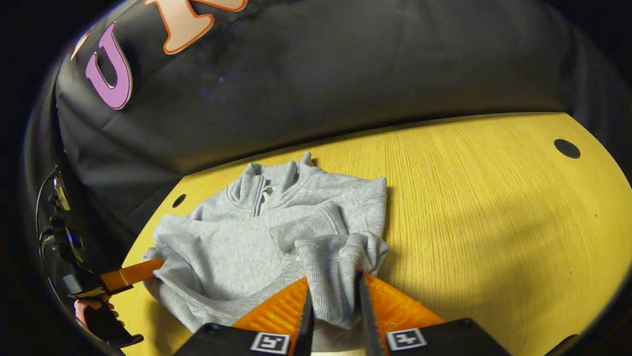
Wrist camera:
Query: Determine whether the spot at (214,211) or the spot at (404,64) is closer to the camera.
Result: spot at (404,64)
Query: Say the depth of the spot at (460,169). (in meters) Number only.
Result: 0.219
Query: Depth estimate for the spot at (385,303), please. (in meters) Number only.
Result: 0.088
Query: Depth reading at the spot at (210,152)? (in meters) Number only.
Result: 0.478
